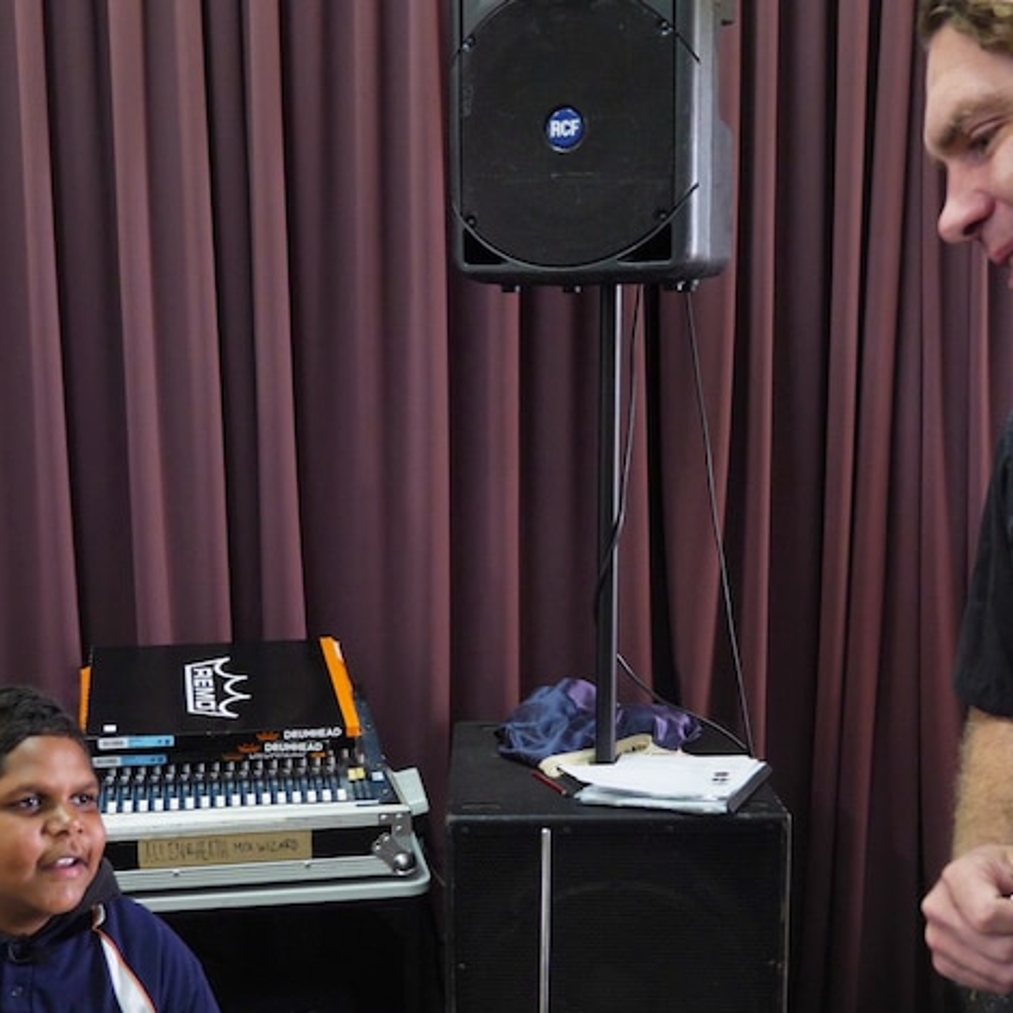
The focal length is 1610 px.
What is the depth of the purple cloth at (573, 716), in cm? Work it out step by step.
Edges: (497, 742), (699, 721)
Actual span ≈ 29.9 cm
Apparent span = √((699 - 497)² + (742 - 721)²) = 203 px
Depth = focal length × actual span / apparent span = 1610 × 29.9 / 203 = 237.1 cm
